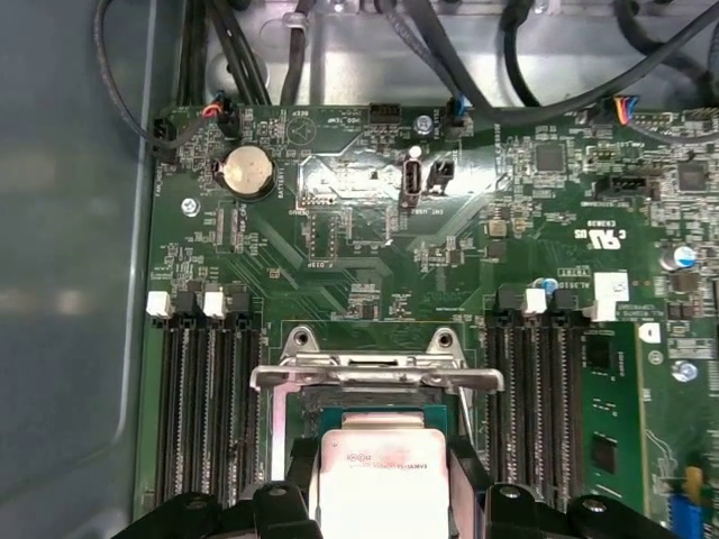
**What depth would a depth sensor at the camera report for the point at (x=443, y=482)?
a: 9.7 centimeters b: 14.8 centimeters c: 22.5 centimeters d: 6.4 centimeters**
b: 14.8 centimeters

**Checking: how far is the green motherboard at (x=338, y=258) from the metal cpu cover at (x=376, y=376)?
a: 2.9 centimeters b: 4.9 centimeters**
b: 4.9 centimeters

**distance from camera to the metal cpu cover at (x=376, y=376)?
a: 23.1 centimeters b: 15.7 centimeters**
b: 15.7 centimeters

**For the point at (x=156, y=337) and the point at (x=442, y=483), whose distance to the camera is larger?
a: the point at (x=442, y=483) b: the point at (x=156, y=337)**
b: the point at (x=156, y=337)

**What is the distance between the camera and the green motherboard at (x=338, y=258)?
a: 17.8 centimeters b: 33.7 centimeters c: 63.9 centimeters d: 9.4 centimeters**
a: 17.8 centimeters

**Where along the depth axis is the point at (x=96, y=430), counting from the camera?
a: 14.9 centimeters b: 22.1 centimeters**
a: 14.9 centimeters

